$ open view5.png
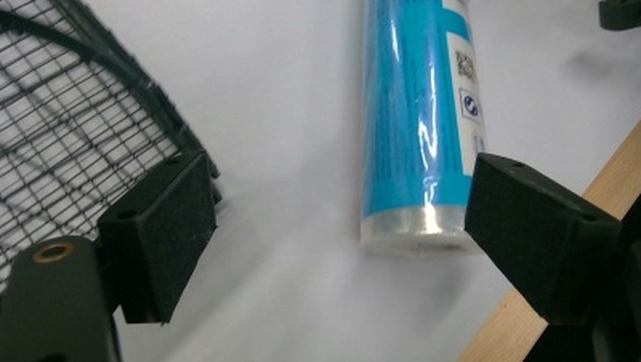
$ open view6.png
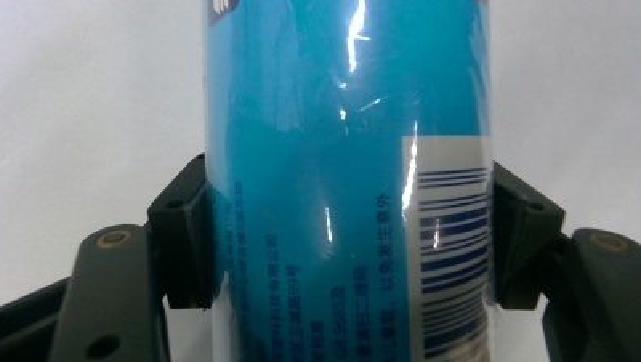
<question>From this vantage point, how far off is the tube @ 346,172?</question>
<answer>about 4.8cm</answer>
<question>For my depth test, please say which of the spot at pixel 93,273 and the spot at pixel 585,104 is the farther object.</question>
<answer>the spot at pixel 585,104</answer>
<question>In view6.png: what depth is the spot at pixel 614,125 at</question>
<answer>about 11.7cm</answer>
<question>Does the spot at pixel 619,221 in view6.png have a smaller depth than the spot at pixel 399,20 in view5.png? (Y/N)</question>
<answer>Y</answer>
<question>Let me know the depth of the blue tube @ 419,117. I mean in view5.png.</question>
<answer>about 15.5cm</answer>
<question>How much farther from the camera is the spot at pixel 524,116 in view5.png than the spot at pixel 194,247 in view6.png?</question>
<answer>14.6cm</answer>
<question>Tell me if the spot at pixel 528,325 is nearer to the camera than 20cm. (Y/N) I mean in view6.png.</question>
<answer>Y</answer>
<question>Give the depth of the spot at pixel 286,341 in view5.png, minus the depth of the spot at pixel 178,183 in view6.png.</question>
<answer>8.8cm</answer>
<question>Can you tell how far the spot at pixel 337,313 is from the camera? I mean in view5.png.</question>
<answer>about 17.6cm</answer>
